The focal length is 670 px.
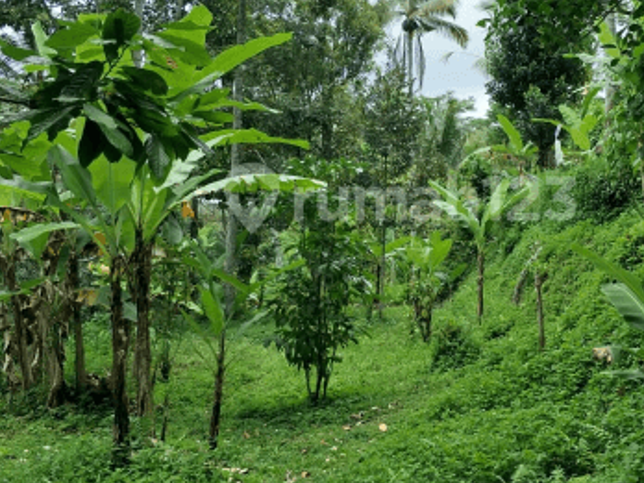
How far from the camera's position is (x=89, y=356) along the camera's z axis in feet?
34.1

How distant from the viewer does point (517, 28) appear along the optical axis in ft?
14.6

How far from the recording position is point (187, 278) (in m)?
7.29

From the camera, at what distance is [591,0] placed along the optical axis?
3948mm

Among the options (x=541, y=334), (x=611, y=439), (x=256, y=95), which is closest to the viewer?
(x=611, y=439)

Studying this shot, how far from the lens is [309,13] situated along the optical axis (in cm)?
1750

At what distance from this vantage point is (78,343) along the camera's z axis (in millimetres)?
7572

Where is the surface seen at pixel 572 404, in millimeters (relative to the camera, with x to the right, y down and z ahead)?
(1846, 1196, 4843)

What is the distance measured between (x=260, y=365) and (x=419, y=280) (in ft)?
8.79

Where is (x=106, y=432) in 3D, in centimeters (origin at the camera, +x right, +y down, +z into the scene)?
(-190, 169, 640)

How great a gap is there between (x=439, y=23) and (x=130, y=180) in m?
30.8

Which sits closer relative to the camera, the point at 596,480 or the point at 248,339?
the point at 596,480

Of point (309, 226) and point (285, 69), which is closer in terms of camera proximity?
point (309, 226)

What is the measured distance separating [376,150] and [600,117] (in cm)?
895

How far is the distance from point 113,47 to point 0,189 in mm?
6062

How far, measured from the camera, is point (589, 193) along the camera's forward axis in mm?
9912

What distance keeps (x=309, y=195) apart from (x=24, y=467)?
3.57 m

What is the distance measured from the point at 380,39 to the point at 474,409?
19116 millimetres

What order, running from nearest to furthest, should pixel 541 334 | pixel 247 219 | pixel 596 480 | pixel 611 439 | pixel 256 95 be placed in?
pixel 596 480
pixel 611 439
pixel 541 334
pixel 247 219
pixel 256 95

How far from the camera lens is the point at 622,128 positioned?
13.5 ft

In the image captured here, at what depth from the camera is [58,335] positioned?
7.59m

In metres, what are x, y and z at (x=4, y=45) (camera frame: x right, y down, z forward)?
(-0.67, -0.42, 1.50)

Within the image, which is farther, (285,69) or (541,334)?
(285,69)
